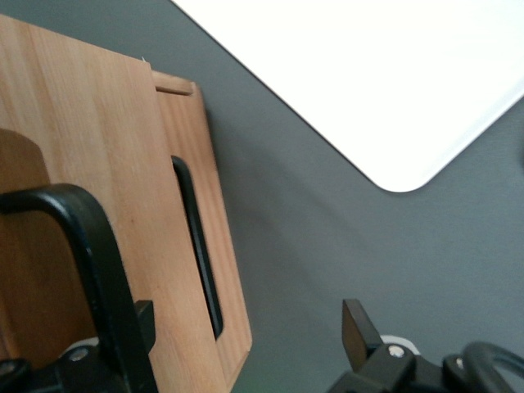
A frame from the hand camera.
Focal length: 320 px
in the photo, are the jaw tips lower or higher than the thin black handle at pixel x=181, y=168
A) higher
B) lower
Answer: B) lower
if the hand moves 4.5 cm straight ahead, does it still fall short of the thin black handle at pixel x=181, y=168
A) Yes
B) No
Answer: A) Yes
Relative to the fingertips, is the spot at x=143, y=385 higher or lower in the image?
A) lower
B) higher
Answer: A) lower
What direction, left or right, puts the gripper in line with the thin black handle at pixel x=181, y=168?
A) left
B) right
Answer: A) left
